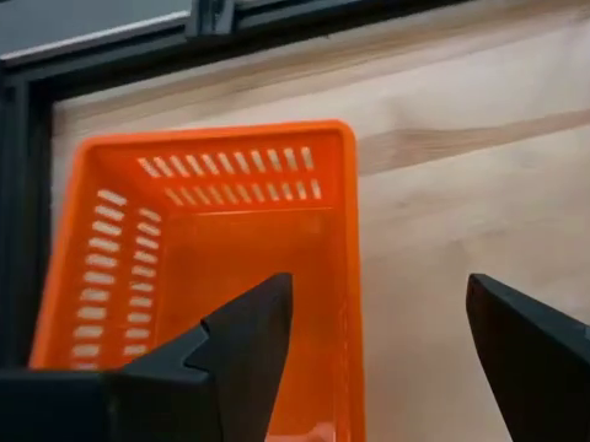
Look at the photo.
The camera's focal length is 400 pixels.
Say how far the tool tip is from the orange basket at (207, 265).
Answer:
121 millimeters
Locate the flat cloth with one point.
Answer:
I can't see the flat cloth here.
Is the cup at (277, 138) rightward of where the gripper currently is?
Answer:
This photo doesn't show any cup.
